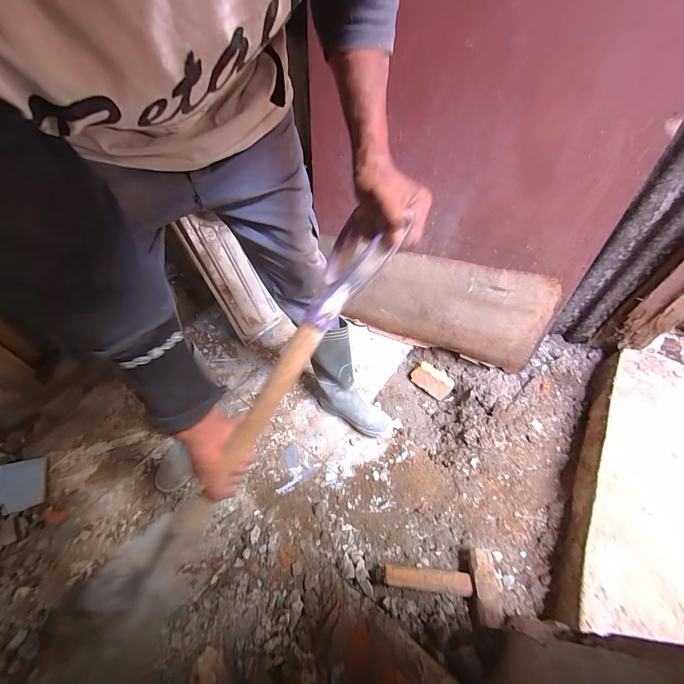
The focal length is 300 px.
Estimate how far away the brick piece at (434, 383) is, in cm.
115.6
